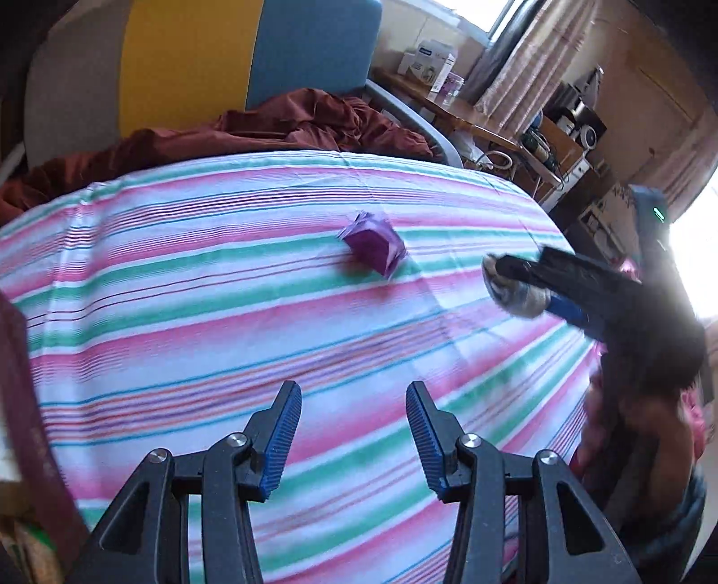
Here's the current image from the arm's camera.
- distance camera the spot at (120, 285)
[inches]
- Close to 6.3 in.
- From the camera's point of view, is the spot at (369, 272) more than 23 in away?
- No
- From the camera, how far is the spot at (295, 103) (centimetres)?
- Around 38.0 cm.
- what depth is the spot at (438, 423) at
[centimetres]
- 7.9 cm.
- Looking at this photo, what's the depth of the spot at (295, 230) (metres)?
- About 0.245 m.
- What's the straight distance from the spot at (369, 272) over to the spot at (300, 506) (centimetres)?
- Roughly 19.7 cm.
